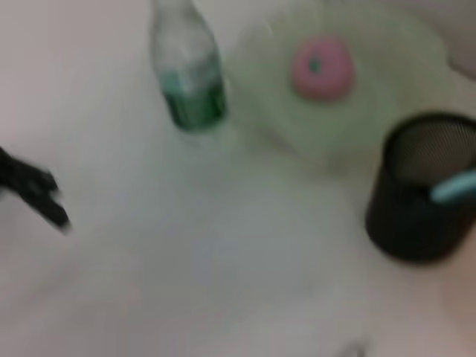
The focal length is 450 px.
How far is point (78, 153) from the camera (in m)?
0.477
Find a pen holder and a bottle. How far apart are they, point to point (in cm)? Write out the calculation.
Pen holder: pixel (428, 150), depth ≈ 35.1 cm
Bottle: pixel (184, 50), depth ≈ 38.3 cm
Difference in the image plane ≈ 21.2 cm
Depth difference = 38.3 - 35.1 = 3.2 cm
Total distance = √(difference in the image plane² + depth difference²) = √(21.2² + 3.2²) = 21.4 cm
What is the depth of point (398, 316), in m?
0.342
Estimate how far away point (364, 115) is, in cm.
46.0
